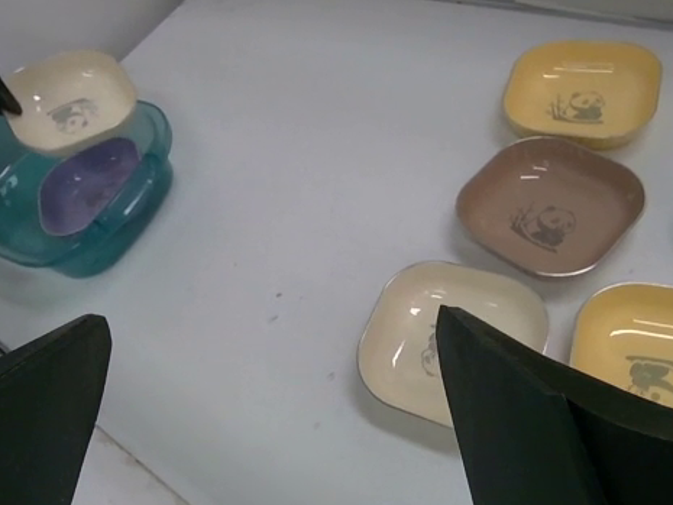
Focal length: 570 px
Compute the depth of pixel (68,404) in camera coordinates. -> 117 mm
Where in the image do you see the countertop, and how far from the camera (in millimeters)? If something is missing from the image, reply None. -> (304,159), 686 mm
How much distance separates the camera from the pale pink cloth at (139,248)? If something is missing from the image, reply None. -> None
